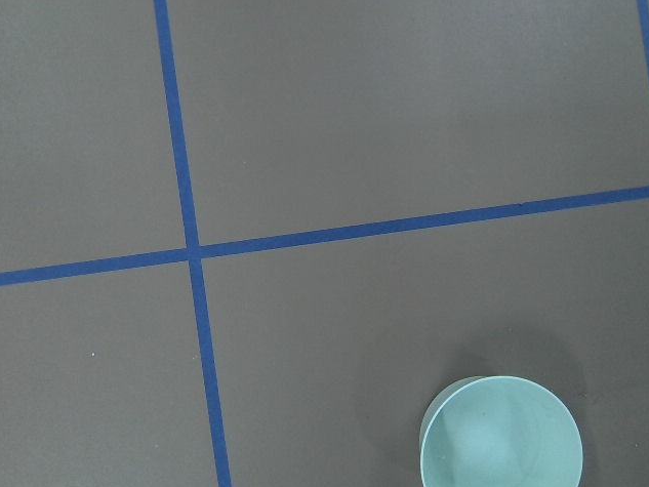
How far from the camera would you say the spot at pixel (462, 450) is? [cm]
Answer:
38.4
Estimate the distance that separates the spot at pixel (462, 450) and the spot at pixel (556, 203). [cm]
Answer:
21.7
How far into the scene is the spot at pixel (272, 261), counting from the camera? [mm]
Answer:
382
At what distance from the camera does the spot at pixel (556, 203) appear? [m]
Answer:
0.397
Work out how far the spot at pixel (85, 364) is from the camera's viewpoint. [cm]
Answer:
37.1
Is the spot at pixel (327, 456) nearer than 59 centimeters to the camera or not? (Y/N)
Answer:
Y
